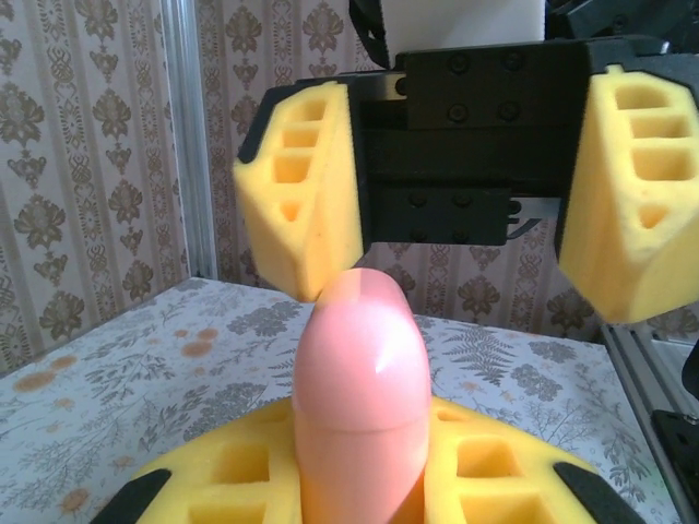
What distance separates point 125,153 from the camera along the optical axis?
672 mm

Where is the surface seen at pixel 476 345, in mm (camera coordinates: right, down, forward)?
(173, 116, 596)

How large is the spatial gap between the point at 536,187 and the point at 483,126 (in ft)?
0.104

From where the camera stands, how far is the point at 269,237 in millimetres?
96

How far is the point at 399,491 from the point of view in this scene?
59mm

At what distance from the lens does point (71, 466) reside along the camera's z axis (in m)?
0.380

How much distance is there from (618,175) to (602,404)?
1.614 ft

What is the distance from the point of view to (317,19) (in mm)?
654

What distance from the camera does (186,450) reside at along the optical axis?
67 millimetres

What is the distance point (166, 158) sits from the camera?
757 mm

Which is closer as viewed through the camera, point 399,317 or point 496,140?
point 399,317

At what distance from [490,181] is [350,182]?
56 millimetres

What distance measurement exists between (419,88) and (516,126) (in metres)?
0.034

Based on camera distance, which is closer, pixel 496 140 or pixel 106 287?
pixel 496 140

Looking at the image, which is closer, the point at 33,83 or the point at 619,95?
the point at 619,95

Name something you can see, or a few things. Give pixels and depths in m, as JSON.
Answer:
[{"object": "case", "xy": [360, 382], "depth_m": 0.056}]

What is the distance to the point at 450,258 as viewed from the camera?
702 millimetres

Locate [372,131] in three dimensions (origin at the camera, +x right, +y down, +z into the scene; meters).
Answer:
(0.007, -0.046, 0.149)
